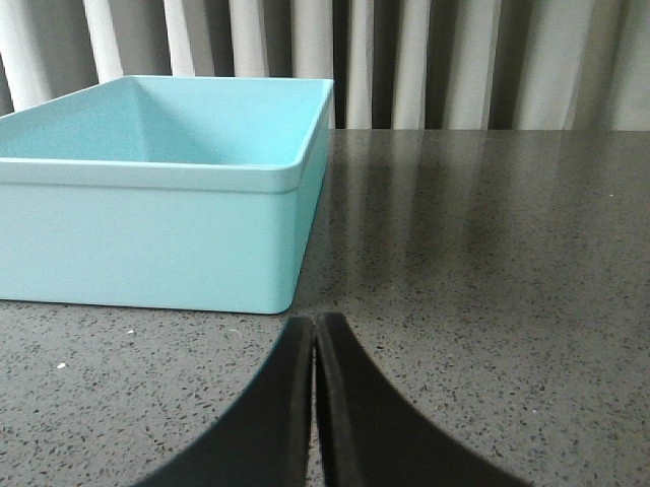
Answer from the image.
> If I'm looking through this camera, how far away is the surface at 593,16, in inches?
About 26.8 inches.
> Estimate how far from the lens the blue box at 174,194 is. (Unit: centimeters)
Roughly 26.9 centimeters from the viewpoint.
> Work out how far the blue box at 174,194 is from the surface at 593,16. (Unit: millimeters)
approx 662 millimeters
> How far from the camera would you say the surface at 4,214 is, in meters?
Close to 0.297 meters.
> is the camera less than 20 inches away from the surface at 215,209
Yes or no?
yes
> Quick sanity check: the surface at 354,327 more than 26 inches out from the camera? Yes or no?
no
